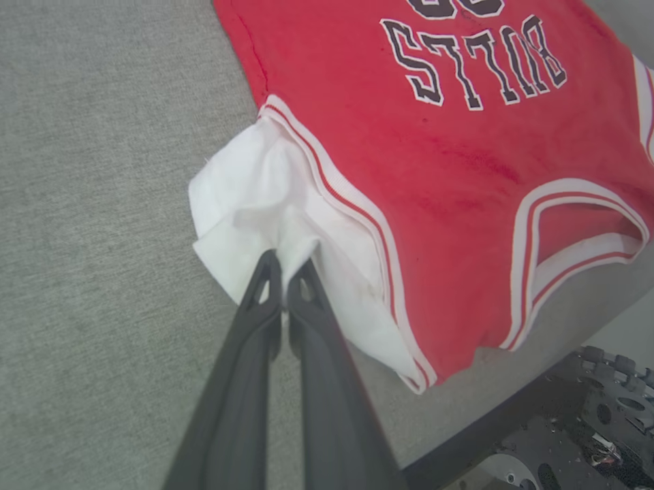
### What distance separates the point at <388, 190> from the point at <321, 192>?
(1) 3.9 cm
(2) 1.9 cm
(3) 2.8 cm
(1) 3.9 cm

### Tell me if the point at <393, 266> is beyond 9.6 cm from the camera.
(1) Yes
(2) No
(1) Yes

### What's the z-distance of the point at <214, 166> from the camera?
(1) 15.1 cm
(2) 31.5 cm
(1) 15.1 cm

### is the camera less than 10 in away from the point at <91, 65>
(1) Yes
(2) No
(1) Yes

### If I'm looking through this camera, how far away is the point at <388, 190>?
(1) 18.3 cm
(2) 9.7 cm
(1) 18.3 cm

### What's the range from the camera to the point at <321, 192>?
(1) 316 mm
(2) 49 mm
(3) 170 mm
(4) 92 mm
(3) 170 mm

